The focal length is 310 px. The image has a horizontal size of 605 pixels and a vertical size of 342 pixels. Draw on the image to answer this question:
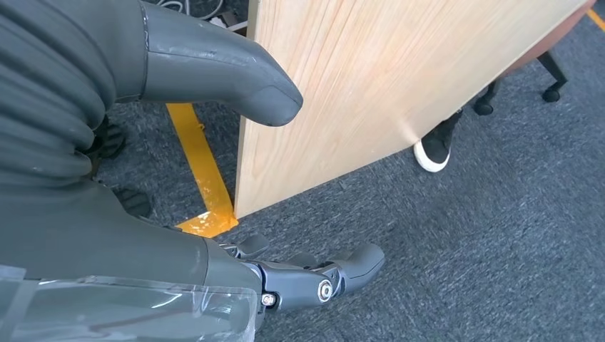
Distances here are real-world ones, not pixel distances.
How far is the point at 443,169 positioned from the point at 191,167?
2.870 ft

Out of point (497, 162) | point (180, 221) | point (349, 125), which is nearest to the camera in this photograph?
point (349, 125)

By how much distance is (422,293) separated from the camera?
0.921 metres

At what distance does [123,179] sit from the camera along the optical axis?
2.720ft

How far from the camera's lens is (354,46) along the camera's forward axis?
341 millimetres

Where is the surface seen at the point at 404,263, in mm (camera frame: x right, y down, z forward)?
(316, 272, 944)

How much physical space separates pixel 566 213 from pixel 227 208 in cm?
130.2

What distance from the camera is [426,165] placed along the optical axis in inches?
42.29

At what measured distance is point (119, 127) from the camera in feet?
2.812

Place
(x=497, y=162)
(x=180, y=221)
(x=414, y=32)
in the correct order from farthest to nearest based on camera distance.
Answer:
(x=497, y=162) > (x=180, y=221) > (x=414, y=32)

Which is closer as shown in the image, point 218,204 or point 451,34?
point 451,34

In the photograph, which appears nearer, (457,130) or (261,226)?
(261,226)

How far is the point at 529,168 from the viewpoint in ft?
4.106

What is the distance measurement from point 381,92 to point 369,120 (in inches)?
4.34

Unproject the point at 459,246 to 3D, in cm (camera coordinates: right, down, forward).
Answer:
(52.7, 24.0, 101.8)

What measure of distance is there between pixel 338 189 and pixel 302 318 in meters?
0.393

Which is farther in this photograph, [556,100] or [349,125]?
[556,100]

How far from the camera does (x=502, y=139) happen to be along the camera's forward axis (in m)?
1.277

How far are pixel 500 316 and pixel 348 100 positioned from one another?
92.6cm

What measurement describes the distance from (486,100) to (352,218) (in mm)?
831

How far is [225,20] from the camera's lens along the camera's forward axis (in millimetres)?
1066

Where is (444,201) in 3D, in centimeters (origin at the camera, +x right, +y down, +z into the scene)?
(49.9, 9.4, 107.3)

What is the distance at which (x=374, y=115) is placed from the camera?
599mm
